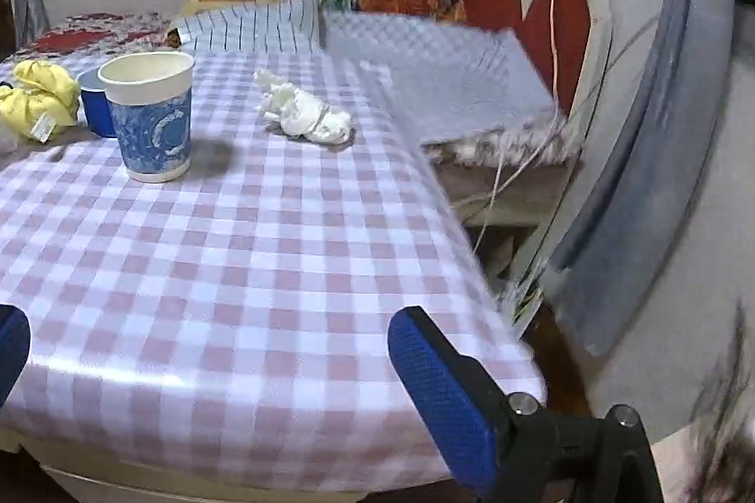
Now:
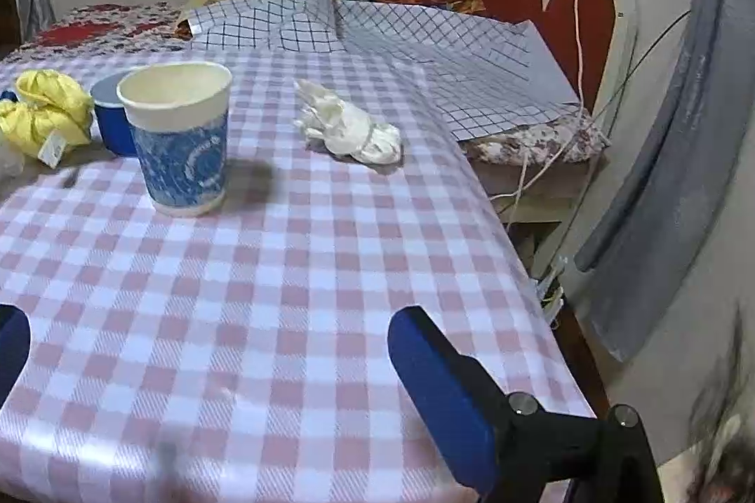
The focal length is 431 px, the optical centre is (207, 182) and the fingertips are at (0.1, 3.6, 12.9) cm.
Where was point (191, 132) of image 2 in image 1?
[158, 105]
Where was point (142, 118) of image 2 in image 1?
[118, 93]
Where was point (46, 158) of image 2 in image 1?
[38, 135]
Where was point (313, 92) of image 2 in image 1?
[271, 80]
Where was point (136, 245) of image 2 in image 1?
[111, 203]
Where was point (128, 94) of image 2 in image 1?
[107, 75]
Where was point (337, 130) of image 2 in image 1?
[290, 113]
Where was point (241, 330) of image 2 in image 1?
[193, 266]
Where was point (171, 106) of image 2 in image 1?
[142, 83]
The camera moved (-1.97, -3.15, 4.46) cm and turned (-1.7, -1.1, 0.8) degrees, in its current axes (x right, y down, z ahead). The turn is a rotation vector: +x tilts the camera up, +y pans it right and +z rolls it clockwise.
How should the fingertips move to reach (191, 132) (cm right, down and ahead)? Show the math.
In image 1: (158, 105)
Lens distortion: small
Corrected for the turn = (158, 105) rotated by (1.7, 1.1, -0.8) degrees = (165, 93)
Parallax in y = 93 - 132 = -39 px
Pixels from centre = 93 - 182 = -89 px
Depth = (focal length * move down - pixels from centre * move ahead) / parallax = (431 * (-3.15) - (-89) * 4.46) / (-39) = (-1357.65 - (-396.94)) / (-39) = -960.71 / (-39) = 24.6 cm
Right of the camera = (x - centre x) * depth / focal length = (191 - 207) * 24.6 / 431 = -0.9 cm
Down from the camera = (y - centre y) * depth / focal length = (132 - 182) * 24.6 / 431 = -2.9 cm
From the fingertips = (right, down, depth) - fingertips = (-0.9, -2.9, 24.6) - (0.1, 3.6, 12.9) = (-1.0, -6.5, 11.7) cm
Between the fingers? no
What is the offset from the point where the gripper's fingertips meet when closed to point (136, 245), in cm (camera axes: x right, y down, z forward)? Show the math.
In image 1: (111, 203)
Lens distortion: small
Corrected for the turn = (111, 203) rotated by (1.7, 1.1, -0.8) degrees = (120, 191)
Parallax in y = 191 - 245 = -54 px
Pixels from centre = 191 - 182 = 9 px
Depth = (focal length * move down - pixels from centre * move ahead) / parallax = (431 * (-3.15) - 9 * 4.46) / (-54) = (-1357.65 - 40.14) / (-54) = -1397.79 / (-54) = 25.9 cm
Right of the camera = (x - centre x) * depth / focal length = (136 - 207) * 25.9 / 431 = -4.3 cm
Down from the camera = (y - centre y) * depth / focal length = (245 - 182) * 25.9 / 431 = 3.8 cm
From the fingertips = (right, down, depth) - fingertips = (-4.3, 3.8, 25.9) - (0.1, 3.6, 12.9) = (-4.4, 0.2, 13.0) cm
Between the fingers? no
